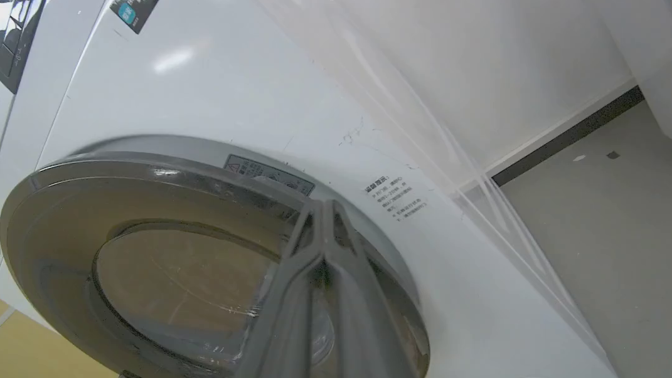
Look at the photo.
Depth of the point at [615, 27] from the viewer (cm)? Number only.

46.2

Depth of the point at [426, 173] from the viewer (cm)? Number only.

25.0

Depth of the point at [37, 21] from the viewer (cm)? Number only.

20.1

Depth of the point at [635, 34] from the viewer (cm)? Number only.

43.3

Depth of the point at [35, 252] from the viewer (cm)? Number only.

30.1

Depth of the point at [58, 98] from the viewer (cm)? Number only.

23.3

So how far away from us is the point at [544, 160] in this picture (cm)? Number only.

77.6

